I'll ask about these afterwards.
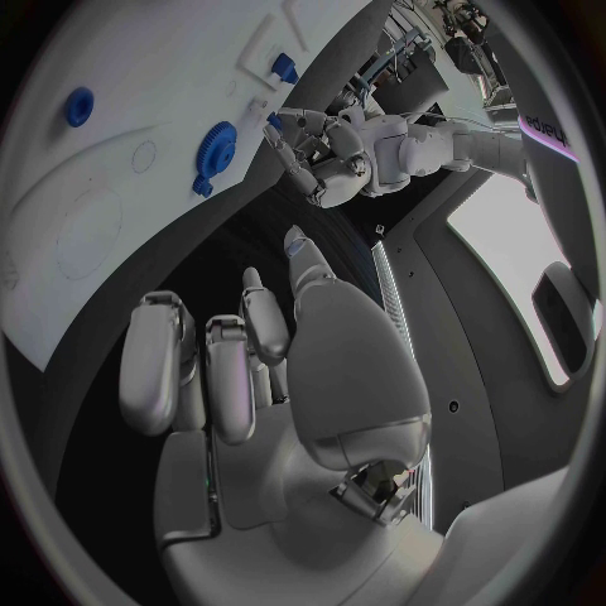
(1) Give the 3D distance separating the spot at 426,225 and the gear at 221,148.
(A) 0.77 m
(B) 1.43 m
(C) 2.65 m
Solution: (C) 2.65 m
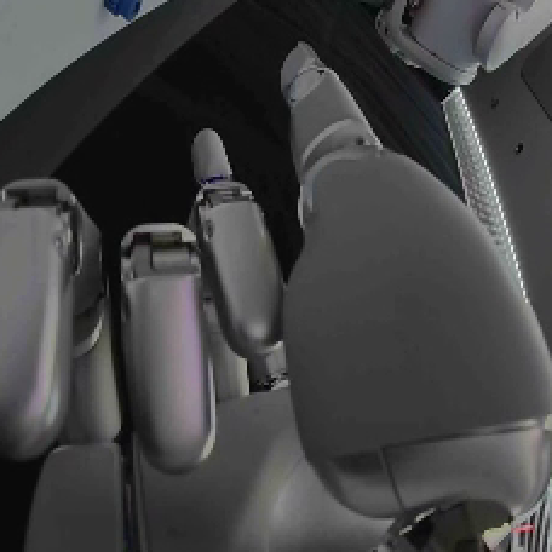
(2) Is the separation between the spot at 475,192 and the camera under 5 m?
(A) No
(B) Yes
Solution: (B) Yes
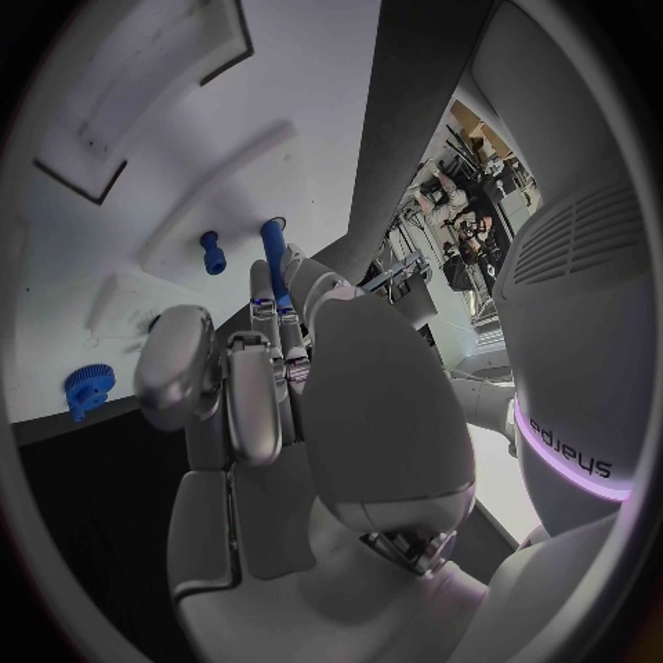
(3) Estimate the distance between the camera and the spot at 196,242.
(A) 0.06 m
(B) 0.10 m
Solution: (B) 0.10 m
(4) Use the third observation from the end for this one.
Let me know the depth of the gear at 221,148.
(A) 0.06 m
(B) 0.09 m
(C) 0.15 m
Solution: (C) 0.15 m
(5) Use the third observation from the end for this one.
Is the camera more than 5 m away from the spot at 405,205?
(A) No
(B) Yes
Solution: (A) No
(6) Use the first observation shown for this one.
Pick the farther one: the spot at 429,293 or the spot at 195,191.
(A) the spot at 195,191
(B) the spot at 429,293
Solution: (B) the spot at 429,293
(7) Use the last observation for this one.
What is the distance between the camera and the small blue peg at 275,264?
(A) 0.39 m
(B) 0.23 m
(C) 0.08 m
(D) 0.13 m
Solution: (D) 0.13 m
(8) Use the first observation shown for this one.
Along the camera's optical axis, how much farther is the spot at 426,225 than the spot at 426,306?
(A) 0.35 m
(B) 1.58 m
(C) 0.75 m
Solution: (A) 0.35 m
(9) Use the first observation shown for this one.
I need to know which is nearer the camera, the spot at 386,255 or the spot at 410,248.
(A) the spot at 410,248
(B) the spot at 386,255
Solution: (A) the spot at 410,248
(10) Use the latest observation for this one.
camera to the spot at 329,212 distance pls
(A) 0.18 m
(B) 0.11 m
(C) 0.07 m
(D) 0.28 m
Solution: (A) 0.18 m
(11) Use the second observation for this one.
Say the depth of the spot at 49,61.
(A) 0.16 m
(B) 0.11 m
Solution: (A) 0.16 m
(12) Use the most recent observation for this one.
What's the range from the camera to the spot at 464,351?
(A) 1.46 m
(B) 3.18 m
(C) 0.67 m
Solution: (B) 3.18 m
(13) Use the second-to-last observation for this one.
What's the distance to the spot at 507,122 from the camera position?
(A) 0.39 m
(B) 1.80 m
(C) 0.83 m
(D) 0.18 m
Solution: (B) 1.80 m
